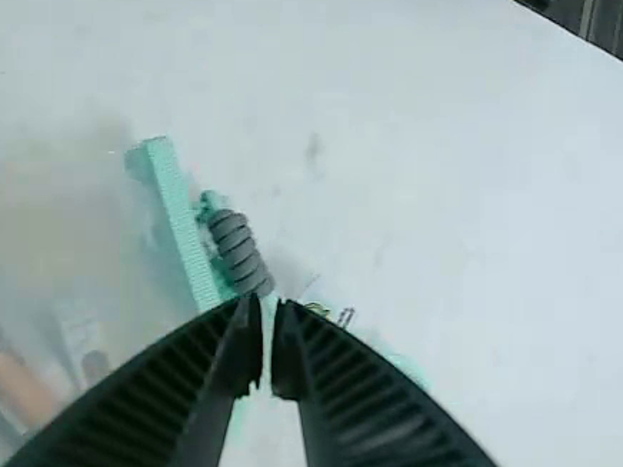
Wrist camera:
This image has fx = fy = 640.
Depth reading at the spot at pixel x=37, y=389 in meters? The spot at pixel x=37, y=389 sits 0.24 m from the camera.
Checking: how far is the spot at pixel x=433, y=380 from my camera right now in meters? The spot at pixel x=433, y=380 has a depth from the camera of 0.31 m.
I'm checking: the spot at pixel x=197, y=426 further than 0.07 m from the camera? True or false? true
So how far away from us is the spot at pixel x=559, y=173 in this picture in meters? Judging by eye, the spot at pixel x=559, y=173 is 0.37 m from the camera.
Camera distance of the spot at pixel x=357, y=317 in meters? The camera is separated from the spot at pixel x=357, y=317 by 0.30 m.
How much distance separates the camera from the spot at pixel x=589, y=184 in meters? The scene depth at the spot at pixel x=589, y=184 is 0.37 m.
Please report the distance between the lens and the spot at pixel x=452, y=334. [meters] The distance between the camera and the spot at pixel x=452, y=334 comes out to 0.32 m.
